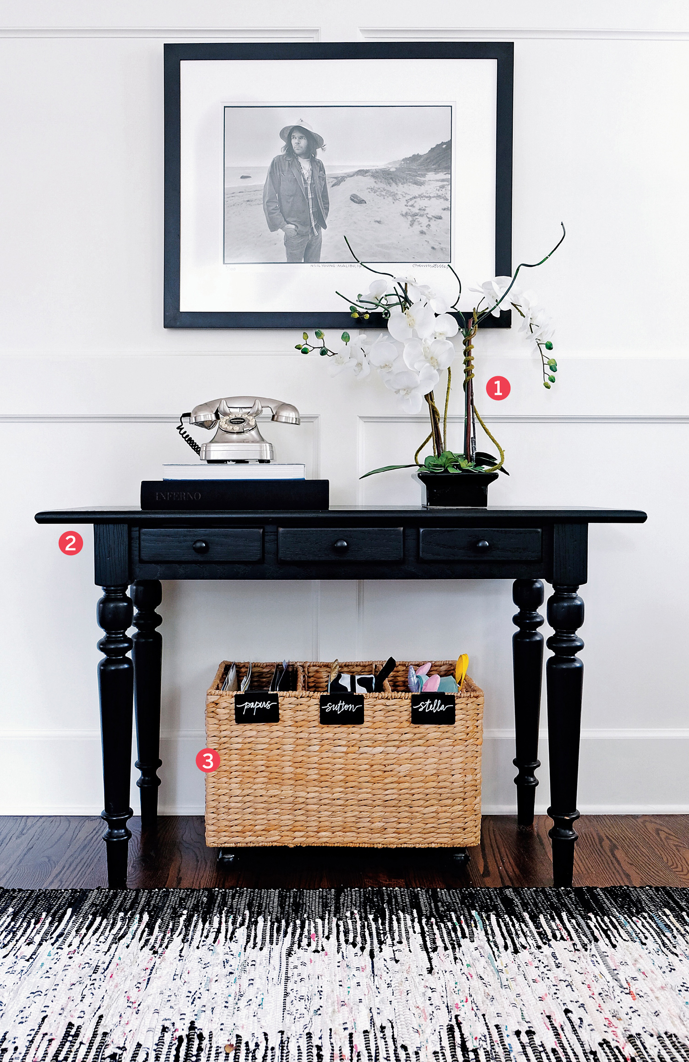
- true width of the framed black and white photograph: 0.6 metres
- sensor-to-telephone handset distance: 1.8 metres
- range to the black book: 1.6 metres
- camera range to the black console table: 1.6 metres
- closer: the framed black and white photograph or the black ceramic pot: the black ceramic pot
